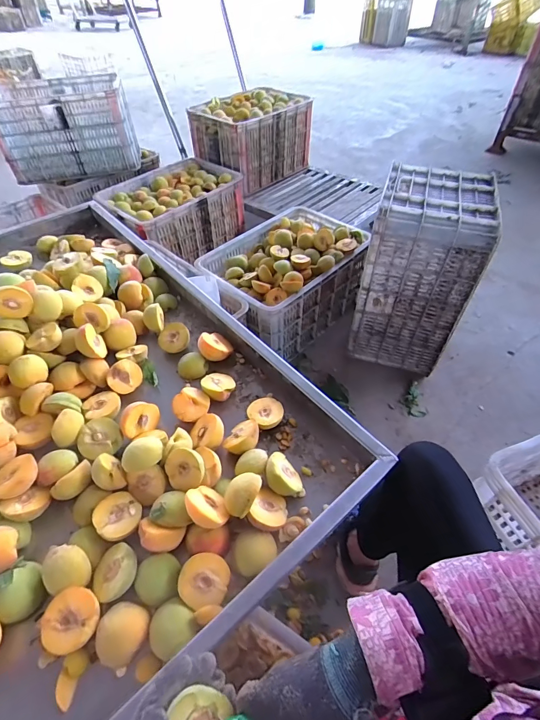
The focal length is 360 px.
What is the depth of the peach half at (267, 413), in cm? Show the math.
Endpoints: (246, 412), (284, 412)
True span ≈ 6.5 cm
Apparent span = 284 - 246 = 38 px
Distance = focal length × true span / apparent span = 360 × 6.5 / 38 = 61.6 cm
